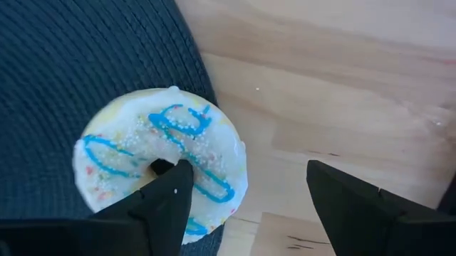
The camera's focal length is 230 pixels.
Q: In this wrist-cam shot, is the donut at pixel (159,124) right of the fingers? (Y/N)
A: N
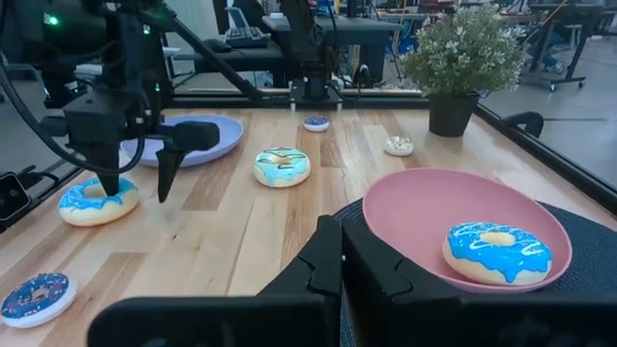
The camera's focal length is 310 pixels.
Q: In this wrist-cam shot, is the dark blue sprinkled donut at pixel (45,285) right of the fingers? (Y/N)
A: N
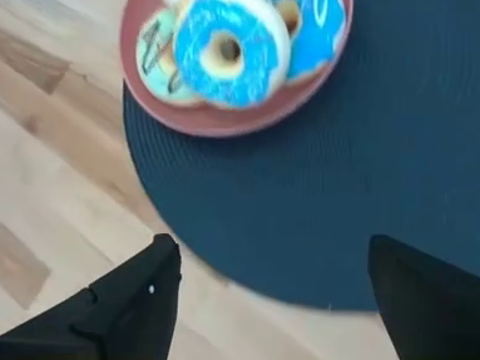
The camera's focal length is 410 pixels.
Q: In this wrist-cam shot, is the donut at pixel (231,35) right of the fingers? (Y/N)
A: N
